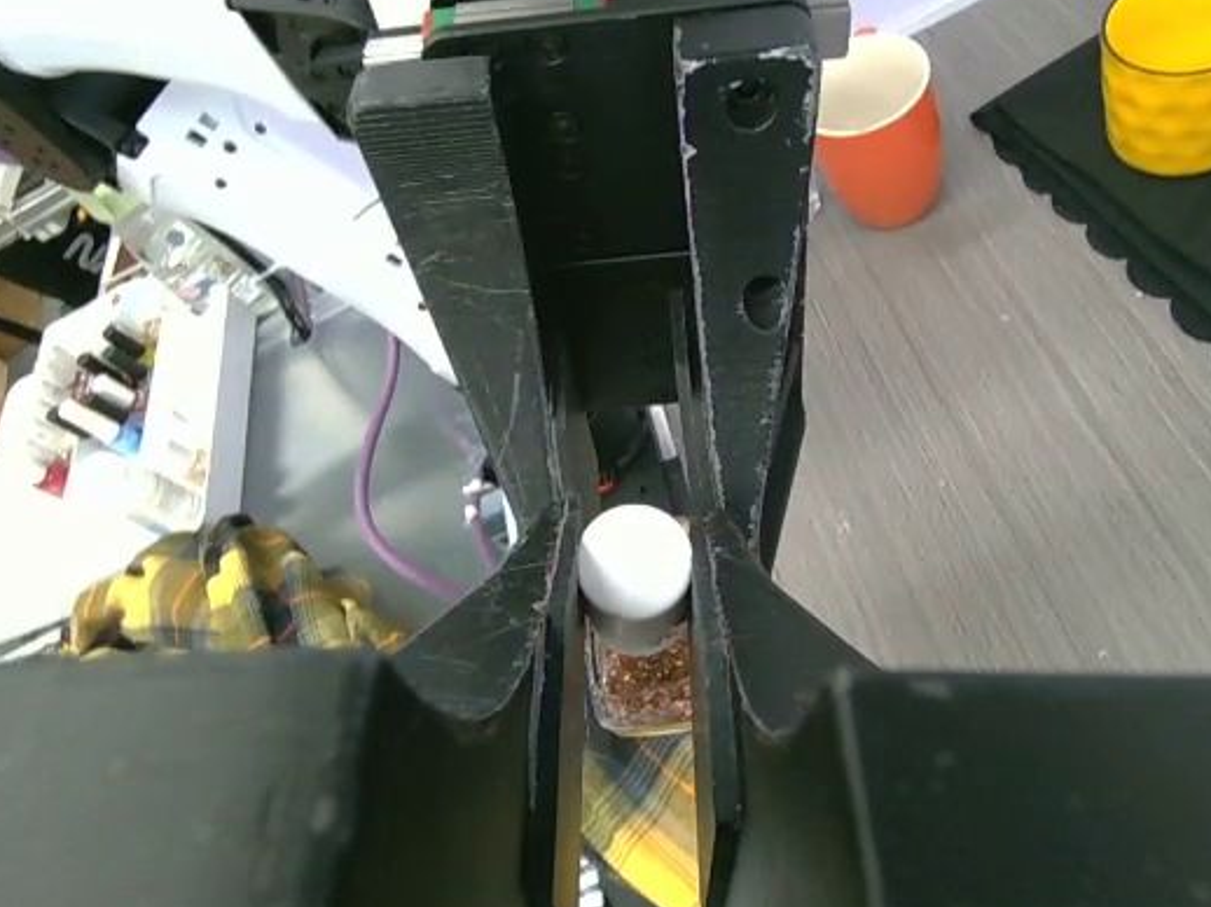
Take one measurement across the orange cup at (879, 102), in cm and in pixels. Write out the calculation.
Real size ≈ 11.9 cm
Edges: (879, 33), (879, 227)
Size in pixels = 227 − 33 = 194 px
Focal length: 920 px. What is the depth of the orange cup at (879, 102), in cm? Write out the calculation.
Distance = focal length × real size / size in pixels = 920 × 11.9 / 194 = 56.4 cm
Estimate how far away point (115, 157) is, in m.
0.415
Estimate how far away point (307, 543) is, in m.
0.683
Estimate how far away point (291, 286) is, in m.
0.821
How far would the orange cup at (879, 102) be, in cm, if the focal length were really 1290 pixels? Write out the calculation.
Distance = focal length × real size / size in pixels = 1290 × 11.9 / 194 = 79.1 cm
